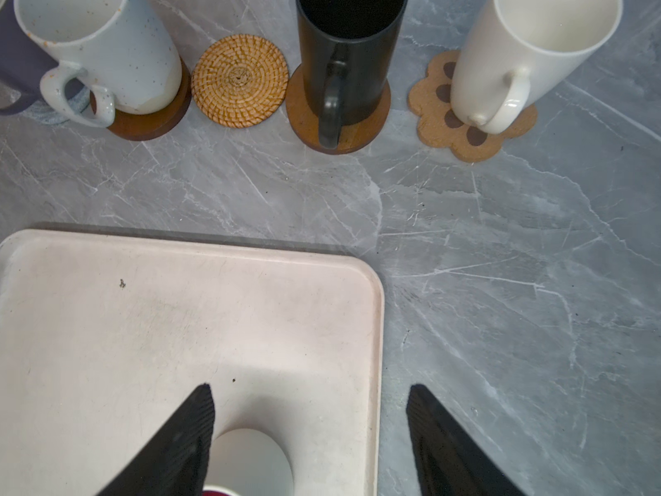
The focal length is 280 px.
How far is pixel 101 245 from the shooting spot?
268 millimetres

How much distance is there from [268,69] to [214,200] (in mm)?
148

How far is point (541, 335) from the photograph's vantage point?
0.262 metres

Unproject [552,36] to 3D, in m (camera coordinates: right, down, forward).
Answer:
(0.178, -0.158, 0.229)

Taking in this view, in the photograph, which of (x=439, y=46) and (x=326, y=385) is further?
(x=439, y=46)

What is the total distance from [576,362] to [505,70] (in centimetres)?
23.8

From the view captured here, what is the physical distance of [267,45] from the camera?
0.998ft

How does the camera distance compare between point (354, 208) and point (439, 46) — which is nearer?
point (354, 208)

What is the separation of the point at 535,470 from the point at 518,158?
0.263 meters

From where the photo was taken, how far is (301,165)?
0.943ft

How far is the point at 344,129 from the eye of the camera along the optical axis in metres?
0.282

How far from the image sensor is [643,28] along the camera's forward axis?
0.314m

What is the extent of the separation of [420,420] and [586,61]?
405 millimetres

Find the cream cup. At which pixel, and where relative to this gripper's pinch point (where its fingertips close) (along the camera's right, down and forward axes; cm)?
(529, 56), offset (13.7, -16.8, 9.4)

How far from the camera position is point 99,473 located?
238 millimetres

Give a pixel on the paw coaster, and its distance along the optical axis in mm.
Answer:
(434,125), 288 mm

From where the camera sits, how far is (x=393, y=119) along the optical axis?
0.296 metres

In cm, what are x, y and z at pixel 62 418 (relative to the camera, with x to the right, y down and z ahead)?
(-24.6, 14.6, 24.4)
